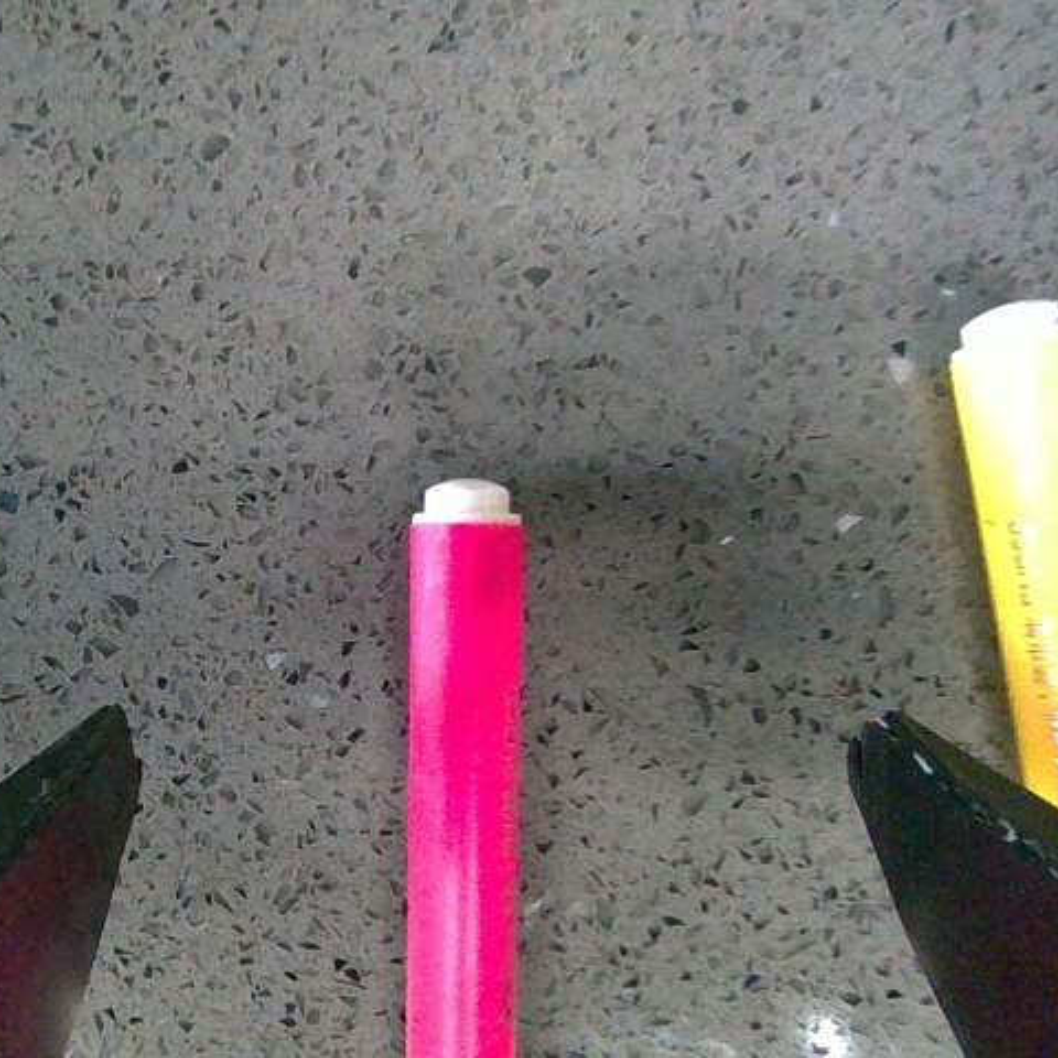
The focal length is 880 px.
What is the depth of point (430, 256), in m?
0.128
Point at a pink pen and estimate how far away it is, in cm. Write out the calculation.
Location: (468, 538)
Opposite edges: (410, 768), (518, 769)
Size in the image = √((518 − 410)² + (769 − 768)²) = 108 px
Physical size ≈ 1.4 cm
Distance from the camera = focal length × physical size ÷ size in the image = 880 × 1.4 ÷ 108 = 11.4 cm
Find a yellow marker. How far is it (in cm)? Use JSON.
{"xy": [1021, 369], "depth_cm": 11.2}
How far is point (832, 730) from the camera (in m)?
0.124
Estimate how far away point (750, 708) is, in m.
0.125
